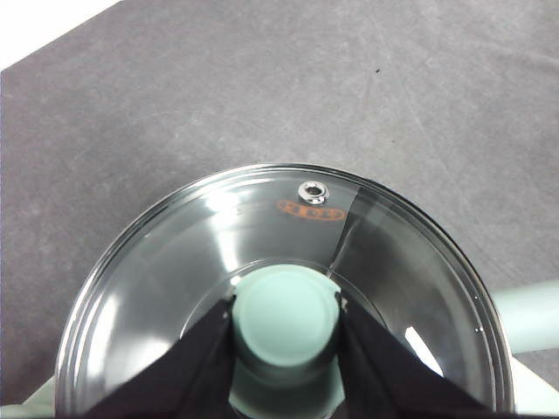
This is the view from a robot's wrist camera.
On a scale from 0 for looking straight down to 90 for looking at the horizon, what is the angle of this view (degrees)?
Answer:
Approximately 28 deg
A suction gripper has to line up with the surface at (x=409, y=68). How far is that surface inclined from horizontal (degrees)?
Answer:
Approximately 0 deg
